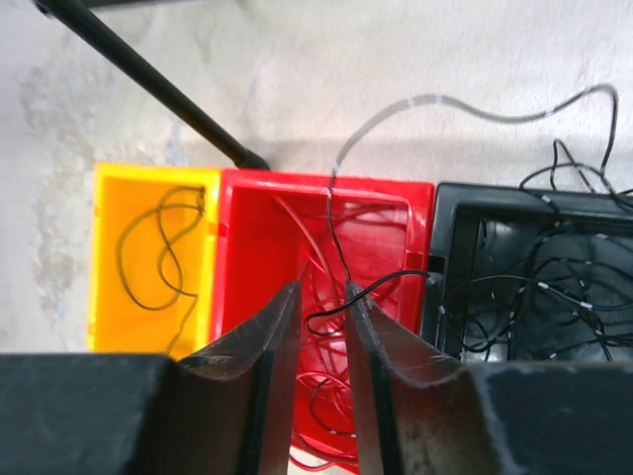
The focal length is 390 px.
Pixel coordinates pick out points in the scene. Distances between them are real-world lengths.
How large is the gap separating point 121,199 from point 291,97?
0.480 ft

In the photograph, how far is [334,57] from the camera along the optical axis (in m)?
0.272

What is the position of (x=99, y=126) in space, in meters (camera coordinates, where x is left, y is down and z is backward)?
(0.234, -0.122, -0.401)

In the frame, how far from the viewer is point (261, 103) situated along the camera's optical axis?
0.302 metres

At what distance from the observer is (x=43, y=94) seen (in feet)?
1.481

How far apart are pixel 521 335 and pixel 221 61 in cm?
30.0

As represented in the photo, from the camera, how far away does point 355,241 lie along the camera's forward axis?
26.3cm

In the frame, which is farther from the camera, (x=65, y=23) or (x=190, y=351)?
(x=190, y=351)

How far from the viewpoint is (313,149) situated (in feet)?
0.925

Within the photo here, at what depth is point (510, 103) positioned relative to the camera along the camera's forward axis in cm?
22.0

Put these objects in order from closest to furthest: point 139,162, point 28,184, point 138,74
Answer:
point 138,74 → point 139,162 → point 28,184

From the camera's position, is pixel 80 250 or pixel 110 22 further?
pixel 80 250

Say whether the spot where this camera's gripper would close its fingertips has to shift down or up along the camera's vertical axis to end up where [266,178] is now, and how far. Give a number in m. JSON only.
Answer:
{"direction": "up", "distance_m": 0.052}

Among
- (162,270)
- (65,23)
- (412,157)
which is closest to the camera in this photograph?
(65,23)

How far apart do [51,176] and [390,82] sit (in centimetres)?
41.0

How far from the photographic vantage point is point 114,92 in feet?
1.274

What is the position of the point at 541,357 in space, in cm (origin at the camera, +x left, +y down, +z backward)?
(-12.0, 6.3, -21.3)

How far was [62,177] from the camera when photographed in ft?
1.431

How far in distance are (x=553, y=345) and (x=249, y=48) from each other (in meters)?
0.295

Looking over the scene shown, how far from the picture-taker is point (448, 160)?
23.7 cm

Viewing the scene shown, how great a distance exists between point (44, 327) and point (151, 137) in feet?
0.943

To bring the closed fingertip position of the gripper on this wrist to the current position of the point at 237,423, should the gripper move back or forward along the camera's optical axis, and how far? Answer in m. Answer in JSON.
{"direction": "back", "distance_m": 0.095}

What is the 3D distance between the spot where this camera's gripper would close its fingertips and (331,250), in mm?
124

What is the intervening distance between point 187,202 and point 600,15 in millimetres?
302

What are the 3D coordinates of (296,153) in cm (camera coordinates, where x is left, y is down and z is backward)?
(2.1, -6.6, -28.9)

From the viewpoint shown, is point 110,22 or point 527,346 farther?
point 110,22

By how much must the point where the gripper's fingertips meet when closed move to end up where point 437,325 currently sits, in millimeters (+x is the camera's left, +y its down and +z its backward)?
(-50, 17, -16)
